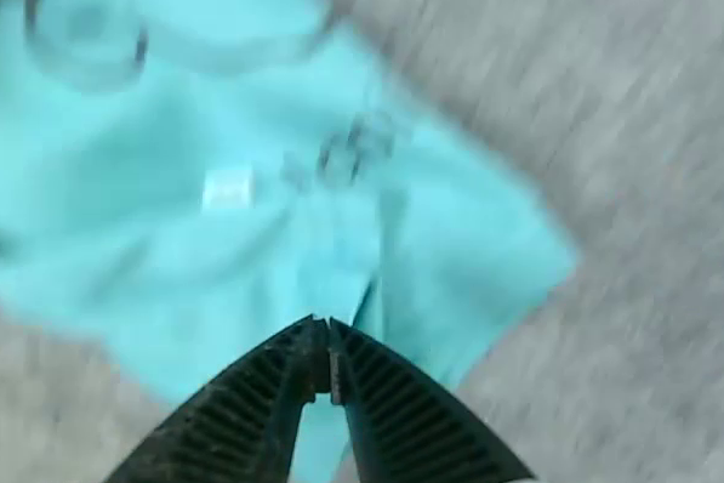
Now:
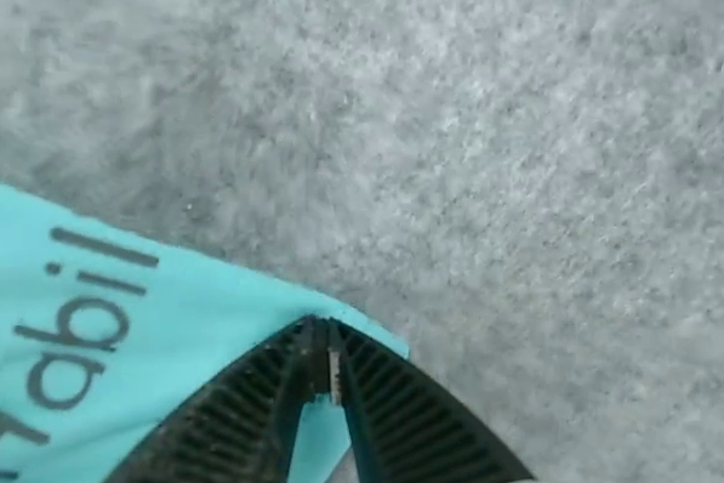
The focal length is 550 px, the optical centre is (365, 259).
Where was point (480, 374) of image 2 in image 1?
[610, 310]
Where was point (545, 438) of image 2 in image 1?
[635, 365]
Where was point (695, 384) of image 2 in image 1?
out of view
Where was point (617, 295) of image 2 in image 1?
[713, 279]
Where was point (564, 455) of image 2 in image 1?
[643, 380]
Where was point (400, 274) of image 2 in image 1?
[585, 231]
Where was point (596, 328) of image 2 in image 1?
[692, 298]
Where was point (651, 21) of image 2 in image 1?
out of view
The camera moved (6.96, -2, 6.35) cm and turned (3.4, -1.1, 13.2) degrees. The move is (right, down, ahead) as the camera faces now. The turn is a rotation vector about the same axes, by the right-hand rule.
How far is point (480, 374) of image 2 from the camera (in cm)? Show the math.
In image 1: (610, 310)
Lens distortion: small
Corrected for the turn = (610, 310) rotated by (-3.4, 1.1, -13.2) degrees = (633, 284)
Disparity in x = 633 − 480 = 153 px
Pixels from centre = 633 − 365 = 268 px
Depth = (focal length × move right − pixels from centre × move ahead) / disparity = (550 × 6.96 − 268 × 6.35) / 153 = (3828 − 1701.8) / 153 = 2126.2 / 153 = 13.9 cm
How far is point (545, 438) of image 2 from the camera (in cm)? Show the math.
In image 1: (635, 365)
Lens distortion: small
Corrected for the turn = (635, 365) rotated by (-3.4, 1.1, -13.2) degrees = (672, 333)
Disparity in x = 672 − 545 = 127 px
Pixels from centre = 672 − 365 = 307 px
Depth = (focal length × move right − pixels from centre × move ahead) / disparity = (550 × 6.96 − 307 × 6.35) / 127 = (3828 − 1949.45) / 127 = 1878.55 / 127 = 14.8 cm
